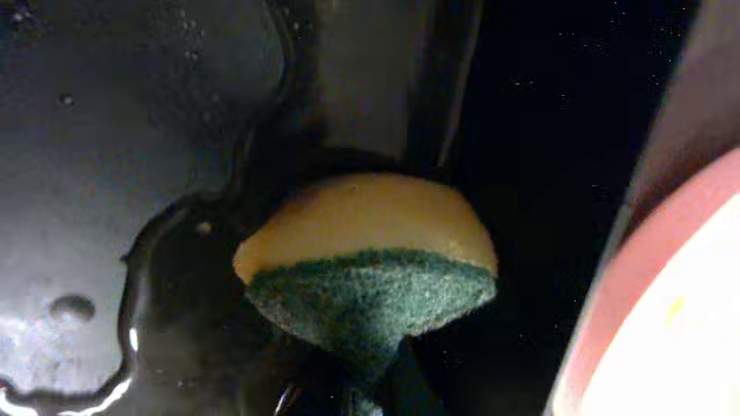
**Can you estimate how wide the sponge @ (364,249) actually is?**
I'd say 4.9 cm.

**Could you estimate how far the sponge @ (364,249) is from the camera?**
I'd estimate 7.0 cm.

